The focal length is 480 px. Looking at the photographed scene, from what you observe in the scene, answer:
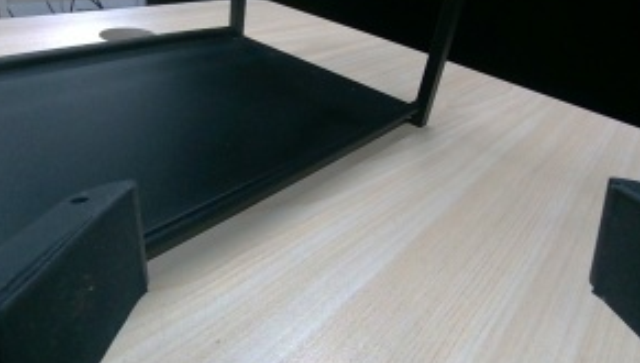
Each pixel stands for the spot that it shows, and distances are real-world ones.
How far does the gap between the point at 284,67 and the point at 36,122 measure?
0.626 ft

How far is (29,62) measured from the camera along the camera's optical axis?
0.315 meters

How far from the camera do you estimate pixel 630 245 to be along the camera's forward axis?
0.078 meters

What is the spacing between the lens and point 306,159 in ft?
0.844

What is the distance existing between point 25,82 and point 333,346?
0.256 metres

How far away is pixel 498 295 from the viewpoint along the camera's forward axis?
20.3 cm

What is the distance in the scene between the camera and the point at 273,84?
1.155ft

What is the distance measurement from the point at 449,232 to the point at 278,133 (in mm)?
117

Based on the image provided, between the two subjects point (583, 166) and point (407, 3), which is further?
point (407, 3)

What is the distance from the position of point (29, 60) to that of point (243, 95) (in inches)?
5.56

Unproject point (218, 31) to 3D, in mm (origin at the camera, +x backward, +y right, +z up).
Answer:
(-418, -89, 132)

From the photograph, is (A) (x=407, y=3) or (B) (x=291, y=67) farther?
(A) (x=407, y=3)

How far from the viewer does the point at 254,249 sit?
0.206 m

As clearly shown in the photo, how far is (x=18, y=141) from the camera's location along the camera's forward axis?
0.242 metres

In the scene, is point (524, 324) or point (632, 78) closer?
point (524, 324)

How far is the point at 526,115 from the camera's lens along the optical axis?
0.394 meters

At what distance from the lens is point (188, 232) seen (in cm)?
20.1

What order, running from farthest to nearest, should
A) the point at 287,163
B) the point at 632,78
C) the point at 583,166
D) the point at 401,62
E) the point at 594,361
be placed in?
the point at 632,78 → the point at 401,62 → the point at 583,166 → the point at 287,163 → the point at 594,361

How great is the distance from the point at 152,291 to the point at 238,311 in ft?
0.108

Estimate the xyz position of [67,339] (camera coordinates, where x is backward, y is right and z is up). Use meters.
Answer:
(-0.072, -0.037, -0.023)

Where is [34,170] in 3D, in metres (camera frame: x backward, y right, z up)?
(-0.224, -0.133, 0.005)

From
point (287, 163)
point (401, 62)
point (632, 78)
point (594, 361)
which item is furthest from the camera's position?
point (632, 78)

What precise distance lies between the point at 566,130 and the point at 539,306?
0.750ft
